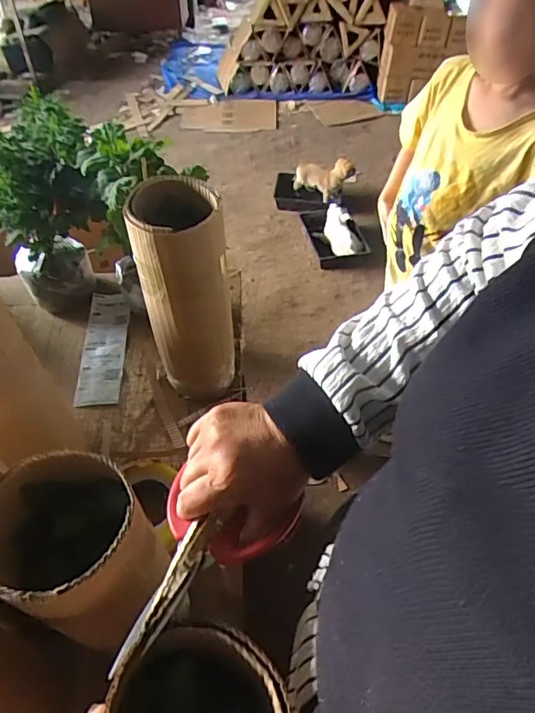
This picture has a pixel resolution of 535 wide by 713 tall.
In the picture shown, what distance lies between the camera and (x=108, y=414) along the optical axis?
825 mm

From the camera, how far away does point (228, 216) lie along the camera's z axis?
2194 mm

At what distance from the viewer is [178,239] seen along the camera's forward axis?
0.577 m

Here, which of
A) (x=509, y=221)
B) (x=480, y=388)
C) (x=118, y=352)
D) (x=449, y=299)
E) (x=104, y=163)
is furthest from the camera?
(x=118, y=352)

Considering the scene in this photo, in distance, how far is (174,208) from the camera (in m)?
0.658

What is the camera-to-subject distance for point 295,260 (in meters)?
2.075

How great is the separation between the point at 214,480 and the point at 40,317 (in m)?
0.724

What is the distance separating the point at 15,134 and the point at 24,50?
2039 mm

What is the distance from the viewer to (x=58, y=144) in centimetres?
74.3

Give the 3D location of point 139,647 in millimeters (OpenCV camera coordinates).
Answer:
(-82, 187, 325)

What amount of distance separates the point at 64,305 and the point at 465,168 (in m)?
0.753

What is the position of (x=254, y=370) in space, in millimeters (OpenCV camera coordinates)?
(-43, 46, 1692)

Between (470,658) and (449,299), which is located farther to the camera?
(449,299)

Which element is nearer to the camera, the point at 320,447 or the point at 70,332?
the point at 320,447

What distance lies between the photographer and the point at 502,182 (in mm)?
853

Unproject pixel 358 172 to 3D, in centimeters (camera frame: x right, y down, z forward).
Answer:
(42.9, -87.1, 239.2)

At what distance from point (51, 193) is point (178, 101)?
2056 millimetres

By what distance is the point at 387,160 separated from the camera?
2409 mm

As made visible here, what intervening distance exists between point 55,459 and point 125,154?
48.6 cm

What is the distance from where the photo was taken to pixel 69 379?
87.8 centimetres

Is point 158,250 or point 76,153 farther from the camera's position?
point 76,153

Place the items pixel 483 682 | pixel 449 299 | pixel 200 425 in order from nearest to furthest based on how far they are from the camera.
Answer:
pixel 483 682
pixel 449 299
pixel 200 425

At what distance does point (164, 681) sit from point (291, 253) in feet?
6.145
